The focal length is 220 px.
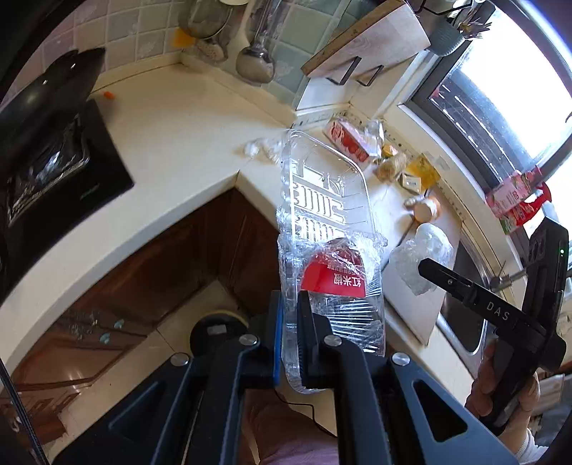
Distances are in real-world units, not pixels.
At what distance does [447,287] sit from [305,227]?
13.3 cm

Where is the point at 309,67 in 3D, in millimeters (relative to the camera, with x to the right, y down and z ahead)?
(43, -297, 283)

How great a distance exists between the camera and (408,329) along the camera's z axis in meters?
0.309

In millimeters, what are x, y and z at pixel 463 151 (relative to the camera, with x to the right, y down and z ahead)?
(662, -338, 558)

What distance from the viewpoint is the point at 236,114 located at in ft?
1.363

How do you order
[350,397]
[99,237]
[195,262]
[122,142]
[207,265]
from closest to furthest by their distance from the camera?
[350,397] < [99,237] < [122,142] < [195,262] < [207,265]

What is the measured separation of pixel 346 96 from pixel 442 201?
0.431 m

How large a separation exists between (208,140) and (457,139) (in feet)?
2.718

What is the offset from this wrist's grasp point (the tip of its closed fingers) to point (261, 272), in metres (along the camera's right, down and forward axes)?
(-0.056, 0.038, 0.407)

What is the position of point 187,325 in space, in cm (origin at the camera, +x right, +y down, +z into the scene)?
(-43.2, 36.9, 85.9)

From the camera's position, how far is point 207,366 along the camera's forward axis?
0.221 ft

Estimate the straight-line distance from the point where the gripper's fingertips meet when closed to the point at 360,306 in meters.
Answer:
0.068

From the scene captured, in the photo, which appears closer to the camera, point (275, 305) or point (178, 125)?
point (275, 305)

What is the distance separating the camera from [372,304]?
0.162 m

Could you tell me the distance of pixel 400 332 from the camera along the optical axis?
0.303 metres

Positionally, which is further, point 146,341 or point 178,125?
point 146,341

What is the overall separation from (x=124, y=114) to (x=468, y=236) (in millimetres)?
1036

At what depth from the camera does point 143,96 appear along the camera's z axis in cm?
36.6

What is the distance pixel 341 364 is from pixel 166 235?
0.373m

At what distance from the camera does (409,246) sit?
7.48 inches

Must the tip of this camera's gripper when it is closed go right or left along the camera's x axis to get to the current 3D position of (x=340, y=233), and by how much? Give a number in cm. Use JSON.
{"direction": "right", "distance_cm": 4.8}

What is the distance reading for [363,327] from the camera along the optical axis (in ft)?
0.512

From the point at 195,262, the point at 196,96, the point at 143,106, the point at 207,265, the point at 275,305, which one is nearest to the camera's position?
the point at 275,305

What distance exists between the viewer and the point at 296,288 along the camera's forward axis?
0.135 m

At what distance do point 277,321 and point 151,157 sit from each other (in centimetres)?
35.1

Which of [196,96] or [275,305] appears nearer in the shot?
[275,305]

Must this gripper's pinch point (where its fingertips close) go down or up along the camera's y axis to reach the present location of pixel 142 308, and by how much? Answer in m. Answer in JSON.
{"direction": "down", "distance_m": 0.152}
